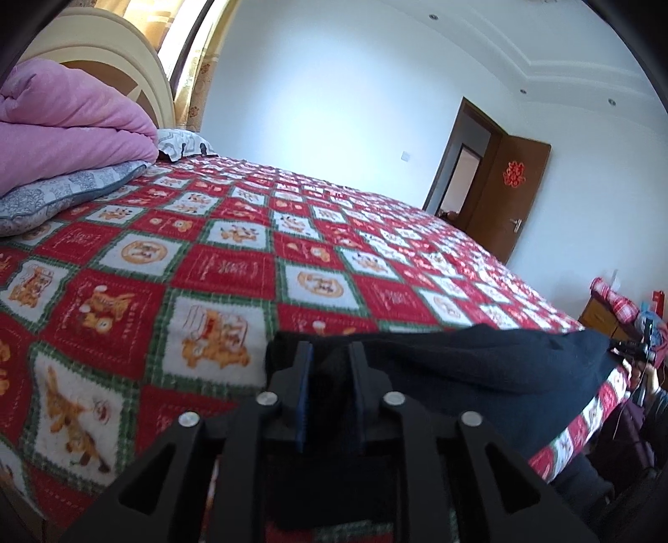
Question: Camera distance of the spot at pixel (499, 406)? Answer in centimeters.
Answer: 17.9

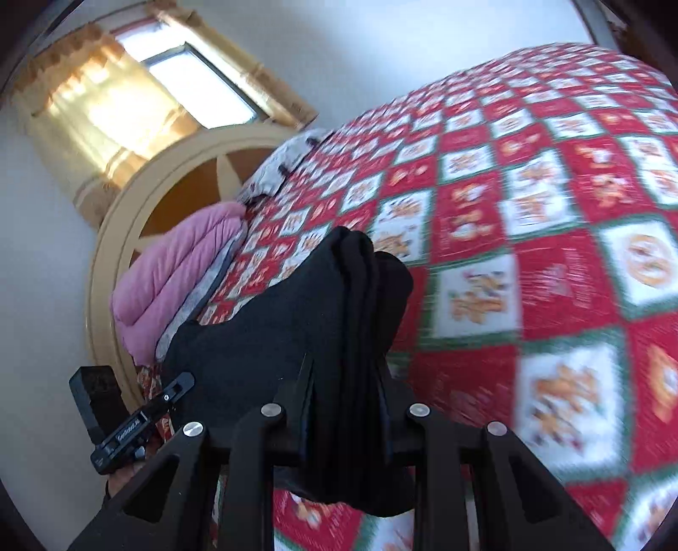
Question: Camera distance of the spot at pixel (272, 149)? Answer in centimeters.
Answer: 132.7

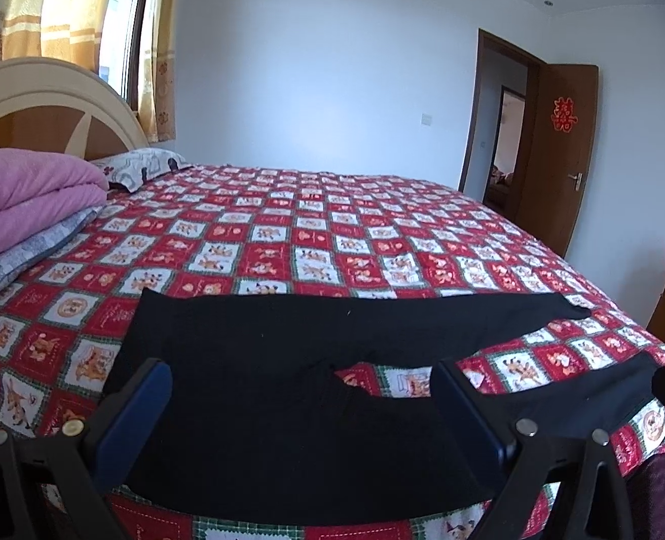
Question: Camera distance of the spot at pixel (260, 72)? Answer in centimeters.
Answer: 196.7

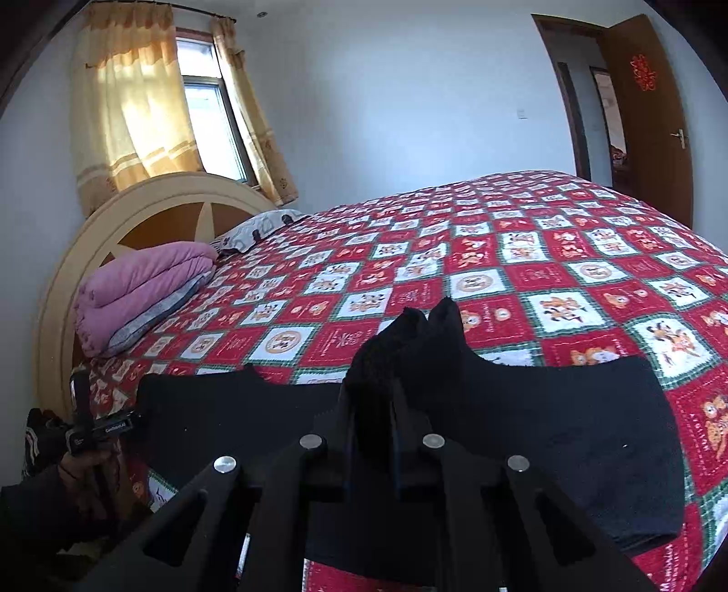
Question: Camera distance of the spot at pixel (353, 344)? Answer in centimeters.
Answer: 33.4

